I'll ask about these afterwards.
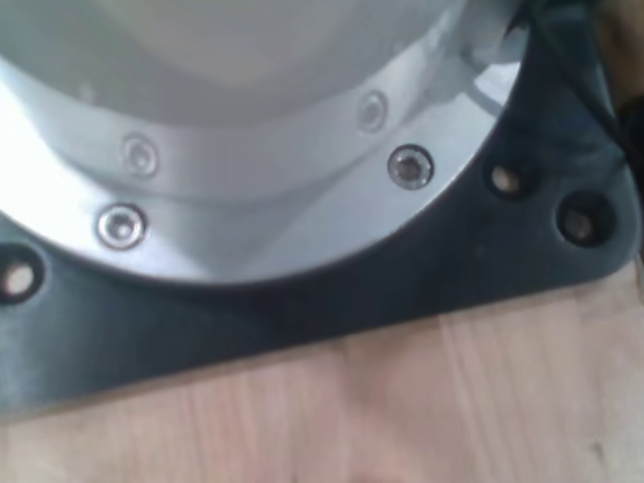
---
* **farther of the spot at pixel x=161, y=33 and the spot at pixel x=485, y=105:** The spot at pixel x=485, y=105.
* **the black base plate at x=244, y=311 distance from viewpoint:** 0.168 metres.
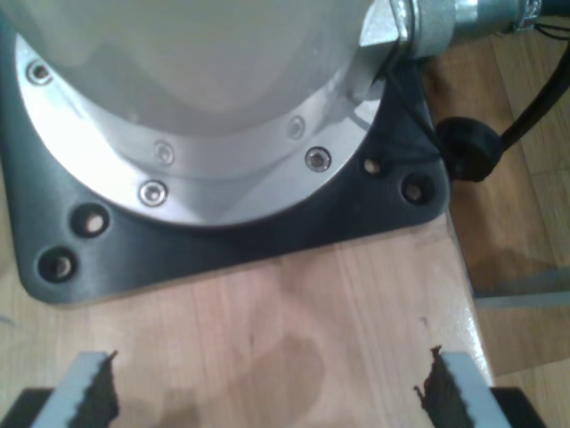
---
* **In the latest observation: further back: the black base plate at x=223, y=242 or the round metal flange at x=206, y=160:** The black base plate.
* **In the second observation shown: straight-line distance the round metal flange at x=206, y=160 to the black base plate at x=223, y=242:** 0.055 metres.
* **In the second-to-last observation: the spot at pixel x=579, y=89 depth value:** 0.196 metres.
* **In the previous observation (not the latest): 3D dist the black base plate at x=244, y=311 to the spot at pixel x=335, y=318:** 0.016 metres.
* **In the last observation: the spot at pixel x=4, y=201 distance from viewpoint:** 0.184 metres.
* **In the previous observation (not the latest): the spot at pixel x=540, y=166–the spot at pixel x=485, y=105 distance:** 0.028 metres.
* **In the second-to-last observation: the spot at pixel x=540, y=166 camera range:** 0.196 metres.
